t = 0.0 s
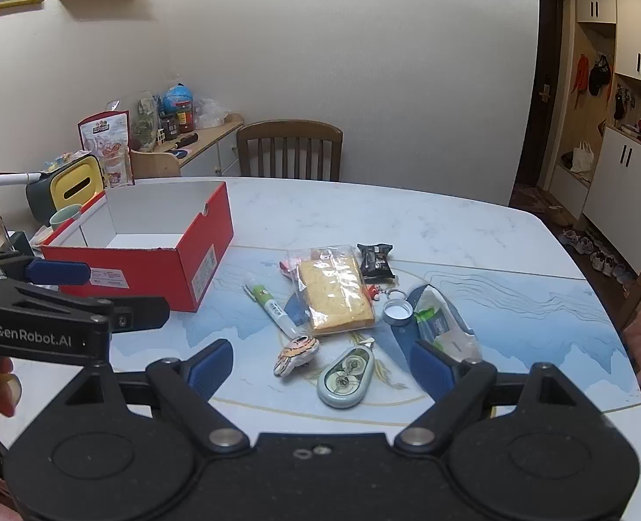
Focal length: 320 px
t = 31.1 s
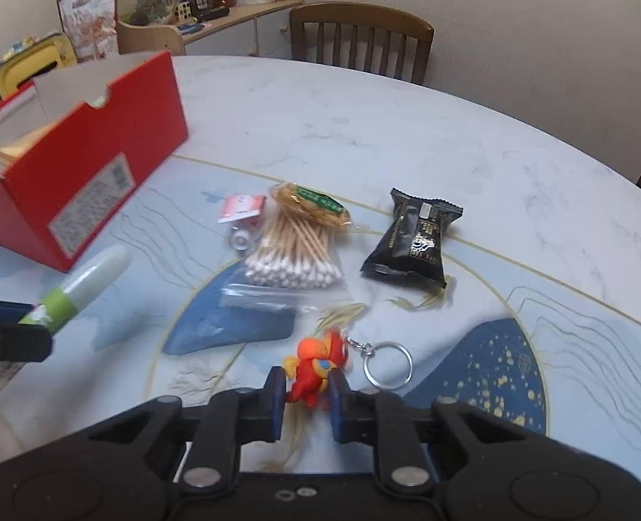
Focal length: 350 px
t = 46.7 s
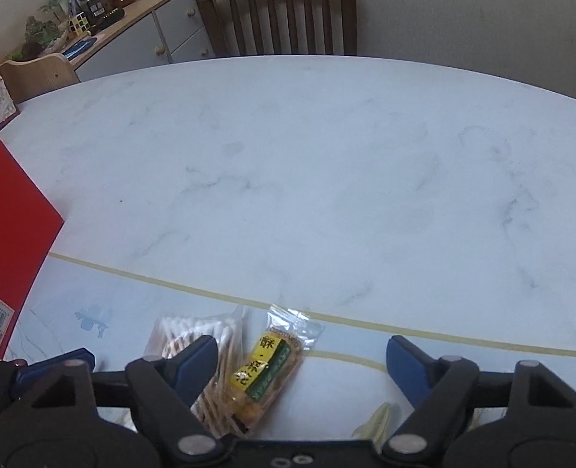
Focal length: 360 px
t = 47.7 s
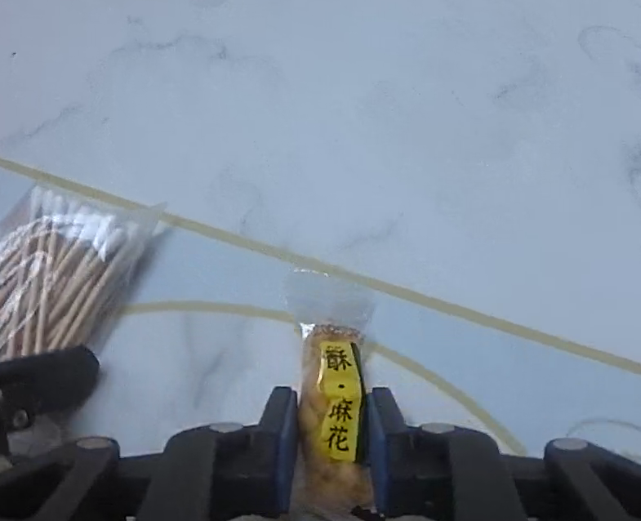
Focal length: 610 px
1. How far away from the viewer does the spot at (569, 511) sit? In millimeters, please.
About 76 millimetres
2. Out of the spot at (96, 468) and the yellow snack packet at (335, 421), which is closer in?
The spot at (96, 468)
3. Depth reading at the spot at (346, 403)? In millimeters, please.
About 135 millimetres
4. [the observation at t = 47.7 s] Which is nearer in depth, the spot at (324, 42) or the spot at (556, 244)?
The spot at (556, 244)
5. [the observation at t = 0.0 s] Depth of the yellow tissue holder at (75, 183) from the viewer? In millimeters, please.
About 631 millimetres
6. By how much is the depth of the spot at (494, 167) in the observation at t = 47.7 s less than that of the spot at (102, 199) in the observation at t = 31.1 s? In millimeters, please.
37 millimetres
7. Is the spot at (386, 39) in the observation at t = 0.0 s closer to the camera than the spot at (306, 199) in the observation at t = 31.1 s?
Nope
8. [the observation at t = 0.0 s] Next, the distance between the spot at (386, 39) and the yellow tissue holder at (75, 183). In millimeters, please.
About 1216 millimetres
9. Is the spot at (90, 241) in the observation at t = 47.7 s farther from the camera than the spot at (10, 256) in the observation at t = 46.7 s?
Nope
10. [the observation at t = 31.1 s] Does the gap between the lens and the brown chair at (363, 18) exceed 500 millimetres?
Yep
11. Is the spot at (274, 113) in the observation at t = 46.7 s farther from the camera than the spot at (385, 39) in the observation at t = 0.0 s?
Nope
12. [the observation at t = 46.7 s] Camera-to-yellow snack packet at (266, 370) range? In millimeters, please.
About 160 millimetres
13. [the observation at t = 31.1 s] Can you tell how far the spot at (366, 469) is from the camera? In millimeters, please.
About 158 millimetres
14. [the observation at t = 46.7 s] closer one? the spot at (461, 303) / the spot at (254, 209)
The spot at (461, 303)
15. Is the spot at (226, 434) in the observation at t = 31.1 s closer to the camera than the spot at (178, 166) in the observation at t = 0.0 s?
Yep
